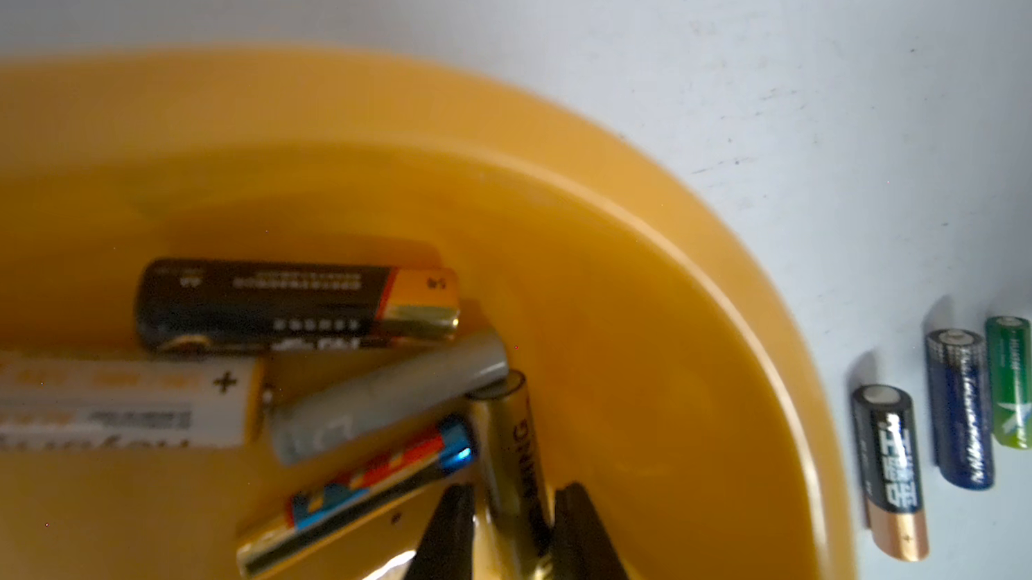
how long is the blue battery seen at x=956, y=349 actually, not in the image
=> It's about 2.0 inches long.
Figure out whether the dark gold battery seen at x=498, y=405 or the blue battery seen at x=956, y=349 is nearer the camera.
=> The dark gold battery, by the look of it.
